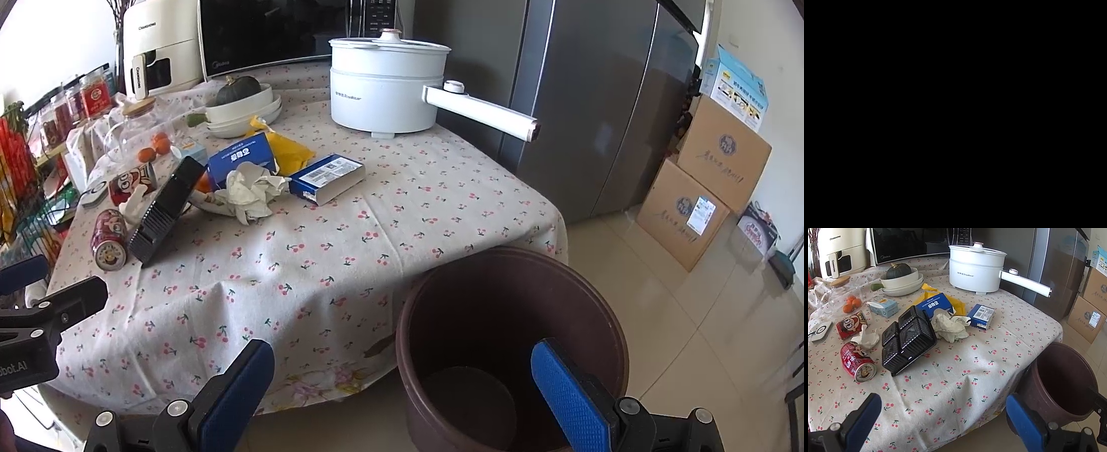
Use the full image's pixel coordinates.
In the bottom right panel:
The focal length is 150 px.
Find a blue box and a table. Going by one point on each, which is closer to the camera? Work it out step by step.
Blue box: pixel (981, 317), depth ~ 36.0 cm
Table: pixel (950, 394), depth ~ 23.7 cm
Depths: 23.7 < 36.0
Closer to the camera: table
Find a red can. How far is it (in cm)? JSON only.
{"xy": [857, 361], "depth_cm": 23.5}
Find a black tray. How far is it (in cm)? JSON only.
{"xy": [907, 342], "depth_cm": 23.5}
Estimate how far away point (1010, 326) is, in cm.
37.3
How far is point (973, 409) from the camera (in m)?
0.261
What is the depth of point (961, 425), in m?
0.257
